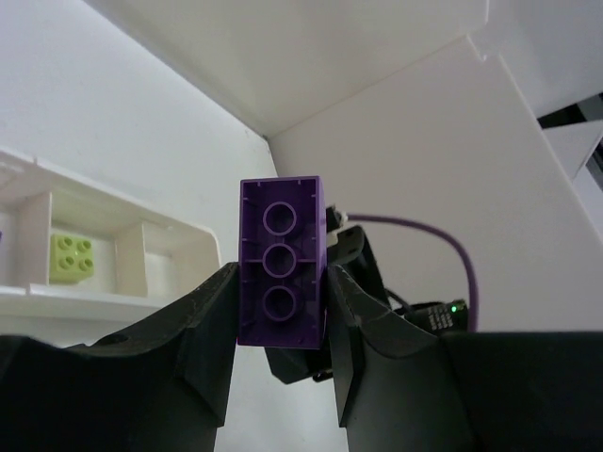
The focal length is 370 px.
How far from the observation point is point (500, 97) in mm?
748

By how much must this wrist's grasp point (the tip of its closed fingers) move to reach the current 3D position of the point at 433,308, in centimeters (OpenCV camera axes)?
(11.3, 4.7, 15.2)

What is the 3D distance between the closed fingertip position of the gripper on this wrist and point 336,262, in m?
0.107

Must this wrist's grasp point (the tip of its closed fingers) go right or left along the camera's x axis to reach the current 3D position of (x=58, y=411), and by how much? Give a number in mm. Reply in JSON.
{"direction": "left", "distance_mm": 21}

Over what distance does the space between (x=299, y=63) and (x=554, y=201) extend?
0.553 meters

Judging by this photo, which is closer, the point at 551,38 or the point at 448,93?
the point at 448,93

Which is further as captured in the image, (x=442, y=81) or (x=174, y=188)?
(x=442, y=81)

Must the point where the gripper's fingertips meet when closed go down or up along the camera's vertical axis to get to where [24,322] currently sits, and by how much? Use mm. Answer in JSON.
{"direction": "down", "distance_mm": 50}

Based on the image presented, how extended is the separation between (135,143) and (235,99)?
36.0 centimetres

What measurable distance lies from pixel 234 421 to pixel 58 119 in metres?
0.373

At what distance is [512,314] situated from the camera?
2.253 ft

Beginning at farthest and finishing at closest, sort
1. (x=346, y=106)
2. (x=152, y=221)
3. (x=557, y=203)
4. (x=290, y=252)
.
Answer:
(x=346, y=106), (x=557, y=203), (x=152, y=221), (x=290, y=252)

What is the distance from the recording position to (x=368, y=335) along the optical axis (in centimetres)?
7.6

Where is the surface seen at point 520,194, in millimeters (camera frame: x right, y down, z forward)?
(420, -71, 708)

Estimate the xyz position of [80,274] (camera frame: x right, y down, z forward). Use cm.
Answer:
(-17.8, 3.4, 29.1)

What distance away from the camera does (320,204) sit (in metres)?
0.140

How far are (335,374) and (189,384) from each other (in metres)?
0.047

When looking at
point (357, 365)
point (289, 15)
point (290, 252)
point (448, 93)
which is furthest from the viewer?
point (448, 93)

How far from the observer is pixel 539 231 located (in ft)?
2.256

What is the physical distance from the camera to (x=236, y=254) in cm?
57.0

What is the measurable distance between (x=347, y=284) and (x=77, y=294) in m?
0.206

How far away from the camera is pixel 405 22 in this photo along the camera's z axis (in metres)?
0.696

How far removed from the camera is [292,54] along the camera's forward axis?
691mm

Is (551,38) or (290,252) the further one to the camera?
(551,38)

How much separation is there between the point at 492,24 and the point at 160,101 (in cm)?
72.4

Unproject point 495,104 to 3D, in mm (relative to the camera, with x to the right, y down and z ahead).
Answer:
(393, -259, 749)

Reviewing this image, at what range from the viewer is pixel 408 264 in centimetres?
77.2
